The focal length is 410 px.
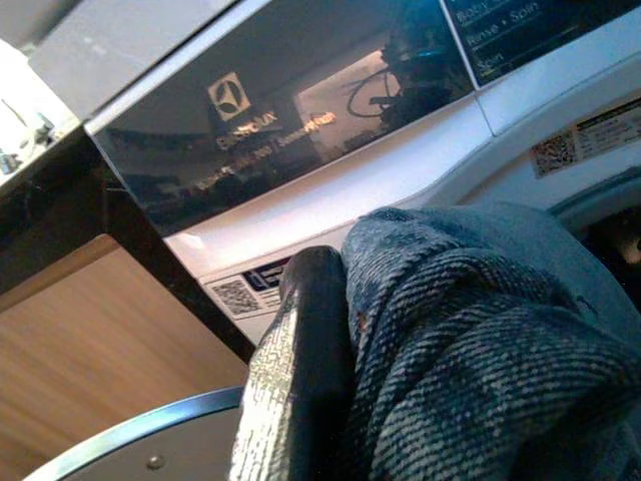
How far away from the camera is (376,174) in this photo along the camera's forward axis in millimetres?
234

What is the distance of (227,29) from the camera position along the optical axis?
21.3 cm

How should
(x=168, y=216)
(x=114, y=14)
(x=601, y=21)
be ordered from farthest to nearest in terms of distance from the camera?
(x=168, y=216), (x=114, y=14), (x=601, y=21)

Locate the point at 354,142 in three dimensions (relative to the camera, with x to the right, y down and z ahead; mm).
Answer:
(16, -55, 228)

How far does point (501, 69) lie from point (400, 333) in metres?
0.185

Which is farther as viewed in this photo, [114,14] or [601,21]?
[114,14]

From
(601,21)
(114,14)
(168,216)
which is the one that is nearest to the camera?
(601,21)

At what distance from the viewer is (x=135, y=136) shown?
0.849 ft

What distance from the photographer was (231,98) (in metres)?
0.233

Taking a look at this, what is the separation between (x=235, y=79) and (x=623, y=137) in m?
0.211

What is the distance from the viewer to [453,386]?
0.053 metres

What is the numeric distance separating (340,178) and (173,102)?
10.9 cm

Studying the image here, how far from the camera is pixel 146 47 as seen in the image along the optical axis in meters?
0.230

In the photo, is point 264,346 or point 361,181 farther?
point 361,181

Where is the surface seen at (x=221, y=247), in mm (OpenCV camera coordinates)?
(-75, 5, 294)

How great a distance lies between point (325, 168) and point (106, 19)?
0.481 feet

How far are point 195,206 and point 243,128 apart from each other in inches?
2.86

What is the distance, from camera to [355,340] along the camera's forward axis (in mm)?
62

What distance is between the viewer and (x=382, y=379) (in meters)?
0.058

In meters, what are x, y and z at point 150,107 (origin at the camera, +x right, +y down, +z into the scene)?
(-0.106, -0.081, 0.246)

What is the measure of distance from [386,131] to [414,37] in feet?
0.156

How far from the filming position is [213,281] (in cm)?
31.5

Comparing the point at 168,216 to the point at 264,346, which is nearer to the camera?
the point at 264,346
